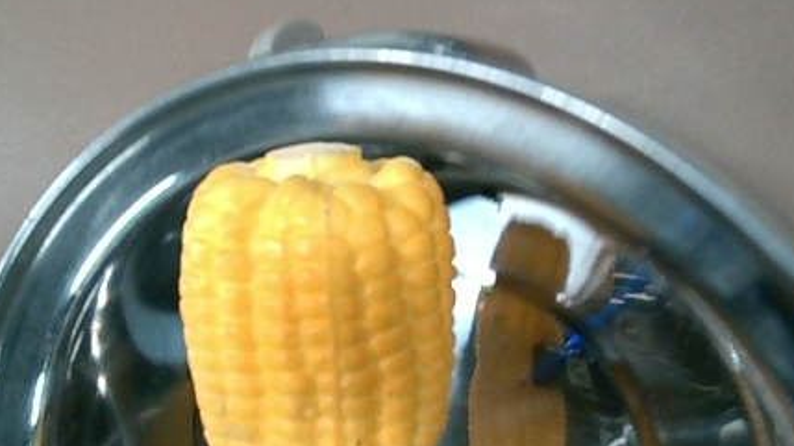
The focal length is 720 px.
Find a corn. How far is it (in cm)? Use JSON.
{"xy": [317, 245], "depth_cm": 10.8}
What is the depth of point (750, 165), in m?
0.239
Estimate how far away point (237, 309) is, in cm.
11.1
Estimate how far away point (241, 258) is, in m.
0.110
